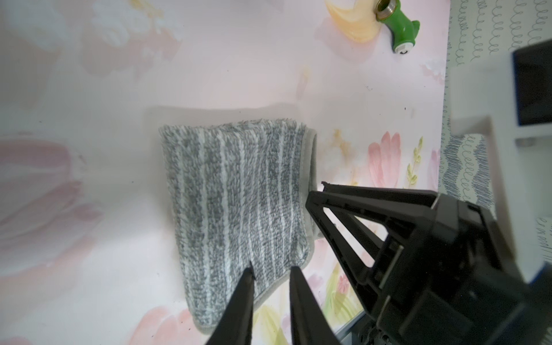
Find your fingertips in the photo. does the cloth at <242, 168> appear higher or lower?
The cloth at <242, 168> is higher in the photo.
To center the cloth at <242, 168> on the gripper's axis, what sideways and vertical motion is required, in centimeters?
The gripper should go 2.2 cm left and 2.6 cm up.
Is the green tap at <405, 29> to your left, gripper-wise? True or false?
False
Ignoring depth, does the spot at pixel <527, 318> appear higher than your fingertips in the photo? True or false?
False.
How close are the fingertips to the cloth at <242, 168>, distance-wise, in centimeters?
Distance is 7.0 cm.
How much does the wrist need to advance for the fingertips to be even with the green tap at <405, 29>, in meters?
0.255 m.
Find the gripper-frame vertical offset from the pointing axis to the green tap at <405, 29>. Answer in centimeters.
Go 12.8 cm up.
